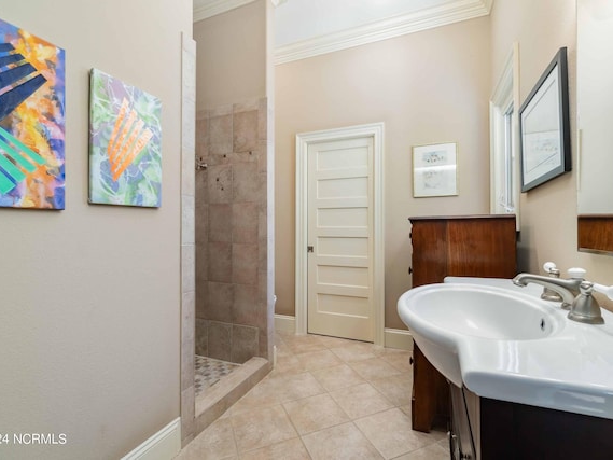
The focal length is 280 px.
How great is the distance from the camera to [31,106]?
902 mm

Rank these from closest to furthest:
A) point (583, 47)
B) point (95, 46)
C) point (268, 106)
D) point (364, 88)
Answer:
point (583, 47)
point (95, 46)
point (268, 106)
point (364, 88)

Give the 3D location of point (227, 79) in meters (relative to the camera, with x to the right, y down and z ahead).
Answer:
(-0.65, -1.25, 2.37)

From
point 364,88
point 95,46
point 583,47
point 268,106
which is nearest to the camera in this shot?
point 583,47

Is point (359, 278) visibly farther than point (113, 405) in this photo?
Yes

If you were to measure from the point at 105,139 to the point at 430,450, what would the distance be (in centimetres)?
203

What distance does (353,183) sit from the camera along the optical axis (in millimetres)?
2786

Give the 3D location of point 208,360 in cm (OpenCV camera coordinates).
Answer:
(-83, 111, 244)

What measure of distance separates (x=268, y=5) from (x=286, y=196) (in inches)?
63.7

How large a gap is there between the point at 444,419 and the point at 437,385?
26 cm

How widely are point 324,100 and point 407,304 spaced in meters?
2.51

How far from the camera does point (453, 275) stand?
1513 mm

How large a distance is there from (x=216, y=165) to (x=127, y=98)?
1.25 m

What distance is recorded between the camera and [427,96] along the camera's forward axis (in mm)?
2498

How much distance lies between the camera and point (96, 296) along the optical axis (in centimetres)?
108

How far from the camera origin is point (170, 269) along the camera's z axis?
138 cm

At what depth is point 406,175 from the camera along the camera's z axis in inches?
101

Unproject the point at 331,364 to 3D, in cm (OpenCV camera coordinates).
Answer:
(21, 110, 231)

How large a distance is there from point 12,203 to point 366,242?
2.38m

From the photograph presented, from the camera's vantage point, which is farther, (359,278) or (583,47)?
(359,278)

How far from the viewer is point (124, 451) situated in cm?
116

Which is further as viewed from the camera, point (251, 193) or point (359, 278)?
point (359, 278)

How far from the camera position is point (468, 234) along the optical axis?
150cm
